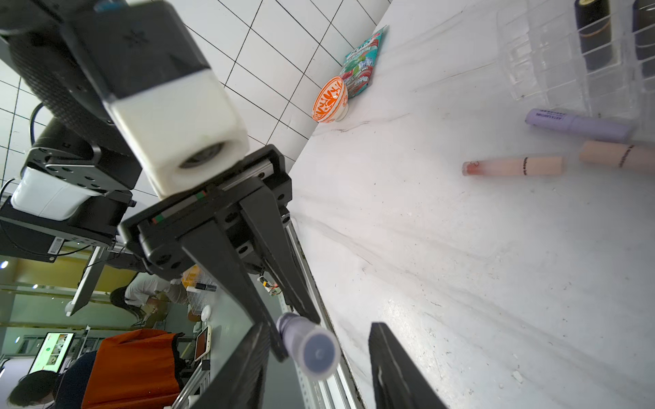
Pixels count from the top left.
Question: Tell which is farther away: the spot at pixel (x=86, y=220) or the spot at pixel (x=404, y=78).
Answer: The spot at pixel (x=404, y=78) sits farther back.

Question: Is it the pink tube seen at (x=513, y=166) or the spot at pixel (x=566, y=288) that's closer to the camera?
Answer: The spot at pixel (x=566, y=288).

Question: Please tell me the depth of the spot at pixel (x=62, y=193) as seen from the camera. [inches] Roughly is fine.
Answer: Estimated at 10 inches.

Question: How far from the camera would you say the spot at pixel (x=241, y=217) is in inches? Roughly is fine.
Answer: Looks like 5 inches.

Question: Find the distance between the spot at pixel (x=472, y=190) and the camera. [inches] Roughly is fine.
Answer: 12 inches from the camera.

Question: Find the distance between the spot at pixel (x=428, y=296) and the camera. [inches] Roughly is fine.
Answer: 12 inches, roughly.

